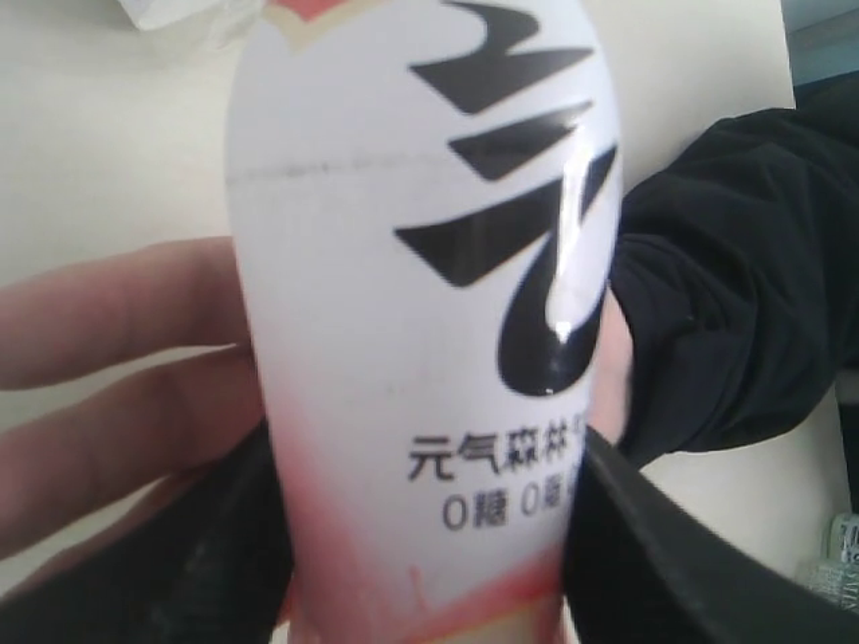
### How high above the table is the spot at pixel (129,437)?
77 mm

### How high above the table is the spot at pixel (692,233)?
65 mm

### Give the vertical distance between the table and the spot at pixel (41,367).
82 mm

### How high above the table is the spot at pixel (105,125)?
0 mm

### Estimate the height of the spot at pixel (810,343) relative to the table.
92 mm

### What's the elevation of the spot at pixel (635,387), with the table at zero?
60 mm

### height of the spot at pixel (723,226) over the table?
74 mm

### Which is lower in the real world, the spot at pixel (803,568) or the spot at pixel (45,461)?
the spot at pixel (803,568)

